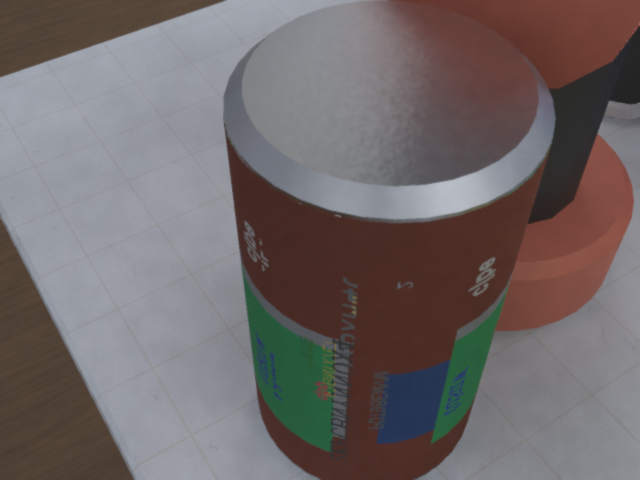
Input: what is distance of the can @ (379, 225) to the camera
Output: Estimated at 13.5 cm.
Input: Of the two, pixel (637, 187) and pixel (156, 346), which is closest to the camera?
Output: Pixel (156, 346) is closer to the camera.
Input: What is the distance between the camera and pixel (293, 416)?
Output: 20.2 cm.
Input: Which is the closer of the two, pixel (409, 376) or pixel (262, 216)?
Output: It's pixel (262, 216).
